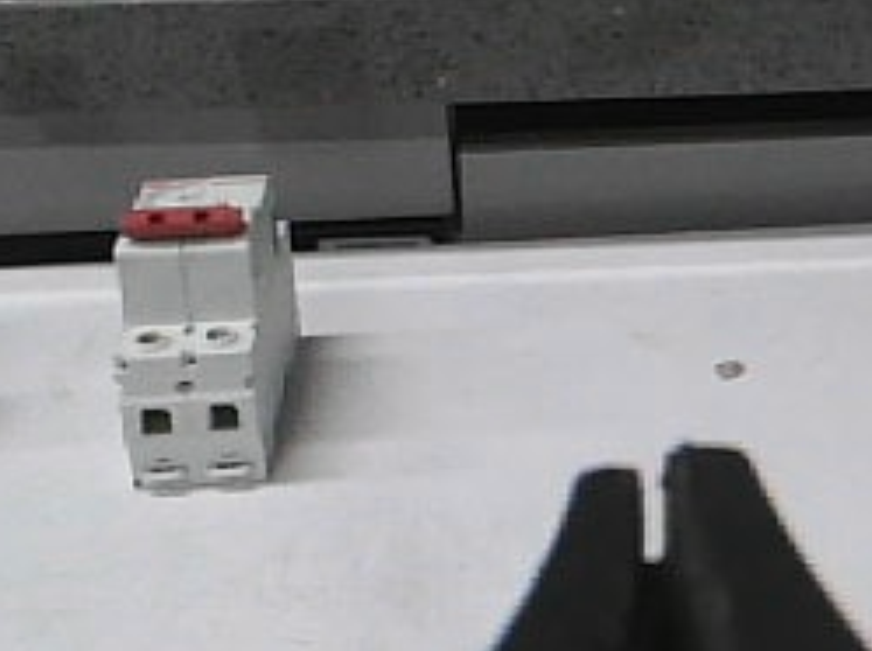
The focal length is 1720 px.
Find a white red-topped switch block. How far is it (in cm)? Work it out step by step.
Position in the image: (208, 281)
Endpoints: (204, 180), (204, 484)
Size in pixels = 484 − 180 = 304 px
Actual size ≈ 8.1 cm
Depth = focal length × actual size / size in pixels = 1720 × 8.1 / 304 = 45.8 cm
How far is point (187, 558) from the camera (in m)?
0.434
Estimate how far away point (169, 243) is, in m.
0.451
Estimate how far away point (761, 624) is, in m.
0.089
